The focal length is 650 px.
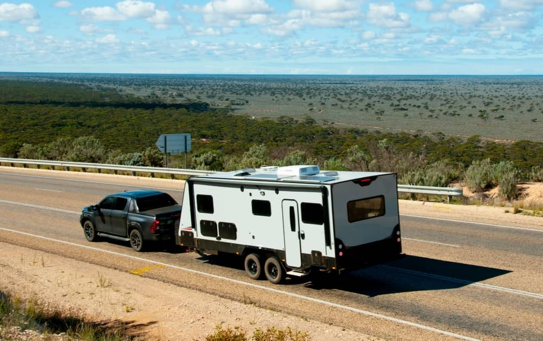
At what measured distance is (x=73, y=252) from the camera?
16.4m

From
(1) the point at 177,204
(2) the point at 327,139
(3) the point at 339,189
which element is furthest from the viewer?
(2) the point at 327,139

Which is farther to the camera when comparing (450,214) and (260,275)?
(450,214)

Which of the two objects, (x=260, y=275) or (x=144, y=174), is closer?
(x=260, y=275)

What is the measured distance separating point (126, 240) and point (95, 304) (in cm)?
497

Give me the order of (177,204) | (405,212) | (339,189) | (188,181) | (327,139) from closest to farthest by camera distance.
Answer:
(339,189) < (188,181) < (177,204) < (405,212) < (327,139)

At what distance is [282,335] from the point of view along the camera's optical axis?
842cm

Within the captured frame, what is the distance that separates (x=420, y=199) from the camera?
2273cm

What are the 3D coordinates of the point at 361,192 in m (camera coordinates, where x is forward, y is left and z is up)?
(12.03, -1.67, -0.41)

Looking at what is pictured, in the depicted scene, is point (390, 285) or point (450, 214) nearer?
point (390, 285)

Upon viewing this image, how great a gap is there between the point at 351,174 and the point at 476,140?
140ft

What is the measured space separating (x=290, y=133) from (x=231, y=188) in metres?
54.2

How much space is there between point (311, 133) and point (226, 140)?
8.57m

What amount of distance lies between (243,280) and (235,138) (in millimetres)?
52948

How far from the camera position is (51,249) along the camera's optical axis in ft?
54.8

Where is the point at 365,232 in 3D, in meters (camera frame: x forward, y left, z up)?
(12.08, -1.75, -1.16)

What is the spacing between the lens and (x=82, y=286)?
13.0 m

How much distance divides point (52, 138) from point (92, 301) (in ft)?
194

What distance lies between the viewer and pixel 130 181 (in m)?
32.2

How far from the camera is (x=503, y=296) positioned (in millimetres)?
11484

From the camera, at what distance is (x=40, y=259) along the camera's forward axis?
15.5m

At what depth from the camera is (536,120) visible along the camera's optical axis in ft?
249

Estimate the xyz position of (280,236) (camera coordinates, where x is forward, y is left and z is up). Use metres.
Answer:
(12.35, -0.17, -1.25)
